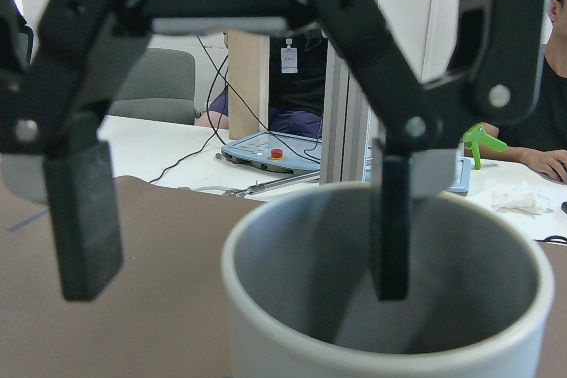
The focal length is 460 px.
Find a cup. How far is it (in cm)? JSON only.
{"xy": [312, 324], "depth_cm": 15.5}
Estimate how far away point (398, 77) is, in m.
0.098
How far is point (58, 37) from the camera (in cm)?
9.1
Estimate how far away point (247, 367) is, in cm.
10.3
